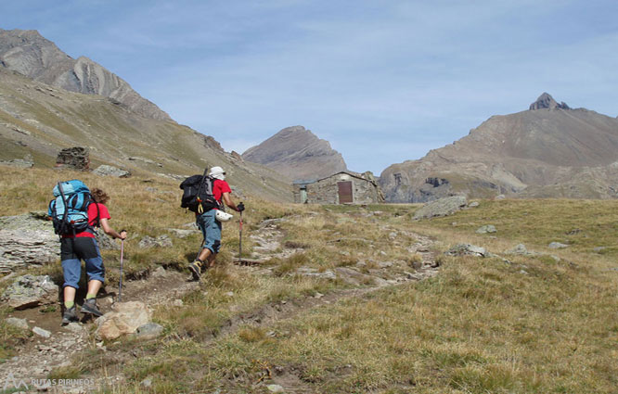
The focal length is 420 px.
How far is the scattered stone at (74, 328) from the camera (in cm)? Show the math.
Edge pixels: (63, 327), (84, 327)
Real size ≈ 33.4 cm
Apparent size = 84 - 63 = 21 px
Depth = focal length * real size / apparent size = 420 * 33.4 / 21 = 668.0 cm
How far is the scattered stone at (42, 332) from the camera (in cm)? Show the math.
Edge pixels: (31, 329), (50, 336)
Real size ≈ 30.5 cm
Apparent size = sqrt((50 - 31)^2 + (336 - 329)^2) = 20 px
Depth = focal length * real size / apparent size = 420 * 30.5 / 20 = 640.5 cm
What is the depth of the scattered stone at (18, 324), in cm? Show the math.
Edge pixels: (5, 321), (28, 324)
Real size ≈ 36.1 cm
Apparent size = sqrt((28 - 5)^2 + (324 - 321)^2) = 23 px
Depth = focal length * real size / apparent size = 420 * 36.1 / 23 = 659.2 cm
